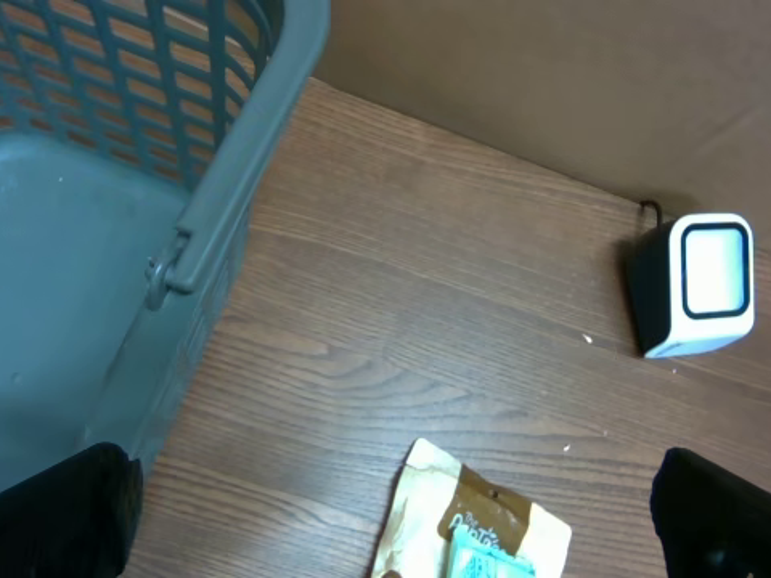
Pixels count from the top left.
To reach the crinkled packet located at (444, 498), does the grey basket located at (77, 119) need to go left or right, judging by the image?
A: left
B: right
B
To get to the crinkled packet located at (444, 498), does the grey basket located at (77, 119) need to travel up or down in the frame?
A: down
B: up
A
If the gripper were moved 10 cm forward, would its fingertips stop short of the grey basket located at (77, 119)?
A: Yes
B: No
A
